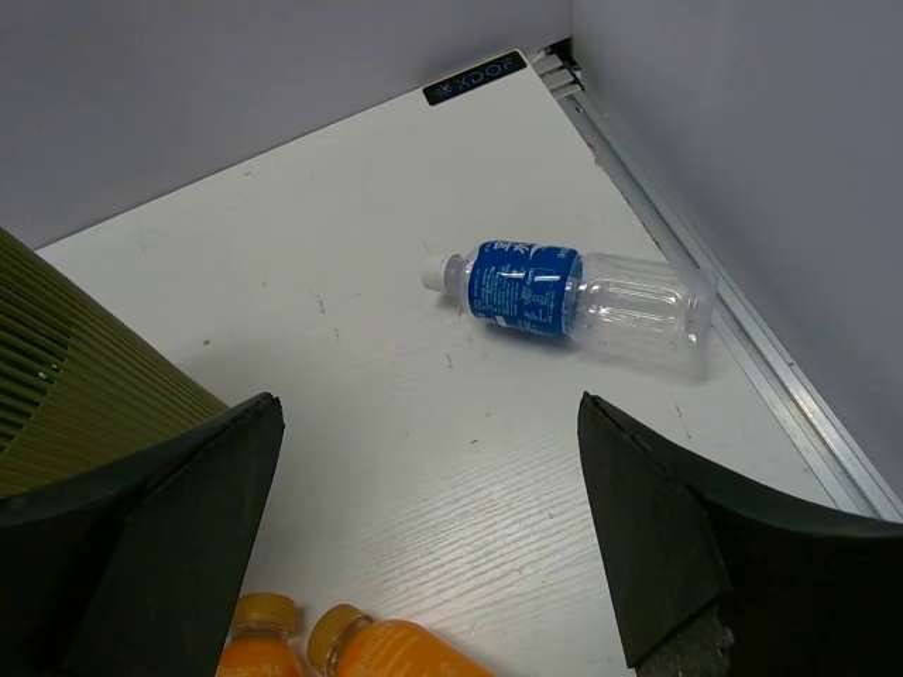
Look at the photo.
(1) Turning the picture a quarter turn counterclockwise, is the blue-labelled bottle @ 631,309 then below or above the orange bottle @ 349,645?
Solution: Above
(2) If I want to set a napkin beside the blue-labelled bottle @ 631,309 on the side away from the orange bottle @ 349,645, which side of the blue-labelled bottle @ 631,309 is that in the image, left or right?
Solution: Right
